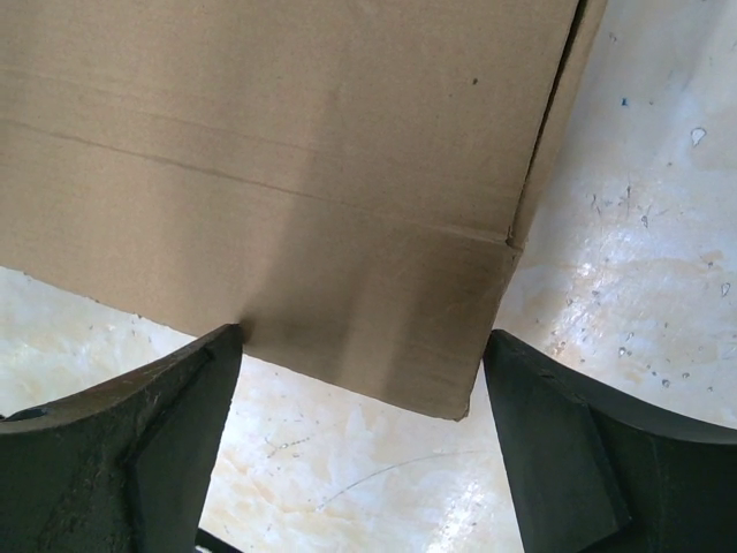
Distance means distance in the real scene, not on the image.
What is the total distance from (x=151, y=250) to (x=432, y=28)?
0.114 metres

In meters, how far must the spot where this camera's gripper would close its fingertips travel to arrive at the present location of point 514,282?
0.075

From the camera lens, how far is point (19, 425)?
0.067m

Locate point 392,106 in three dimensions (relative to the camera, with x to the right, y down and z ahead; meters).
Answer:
(0.007, -0.048, 0.124)

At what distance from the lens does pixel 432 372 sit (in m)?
0.139

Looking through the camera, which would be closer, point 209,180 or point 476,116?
point 476,116

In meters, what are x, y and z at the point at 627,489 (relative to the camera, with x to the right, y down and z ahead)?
(0.040, 0.033, 0.070)

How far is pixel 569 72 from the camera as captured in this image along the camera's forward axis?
11.3cm

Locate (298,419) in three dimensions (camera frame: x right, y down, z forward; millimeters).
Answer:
(-37, 74, 237)

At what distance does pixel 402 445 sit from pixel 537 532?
0.123m

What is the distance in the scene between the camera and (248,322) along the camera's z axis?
15.2 cm

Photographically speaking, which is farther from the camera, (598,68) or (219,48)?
(598,68)

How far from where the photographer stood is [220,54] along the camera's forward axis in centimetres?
13.4

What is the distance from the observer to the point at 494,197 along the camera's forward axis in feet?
0.402

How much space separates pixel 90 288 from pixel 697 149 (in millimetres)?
222

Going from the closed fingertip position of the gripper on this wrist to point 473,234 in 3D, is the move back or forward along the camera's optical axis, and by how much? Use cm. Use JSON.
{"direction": "back", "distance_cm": 2.3}

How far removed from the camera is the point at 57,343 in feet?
0.902

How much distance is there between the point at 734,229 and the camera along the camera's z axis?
0.157 meters

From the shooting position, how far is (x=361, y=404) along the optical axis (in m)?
0.223

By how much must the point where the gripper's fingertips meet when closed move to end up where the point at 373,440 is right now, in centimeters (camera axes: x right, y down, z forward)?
(0.6, 6.1, 7.8)

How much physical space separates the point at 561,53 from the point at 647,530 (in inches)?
4.08

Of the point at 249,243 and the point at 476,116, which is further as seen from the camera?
the point at 249,243

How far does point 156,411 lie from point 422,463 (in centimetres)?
16.3

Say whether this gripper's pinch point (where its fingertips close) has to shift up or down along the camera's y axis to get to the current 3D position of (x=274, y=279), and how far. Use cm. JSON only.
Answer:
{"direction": "up", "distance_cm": 2.0}

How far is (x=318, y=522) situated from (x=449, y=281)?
0.192 m
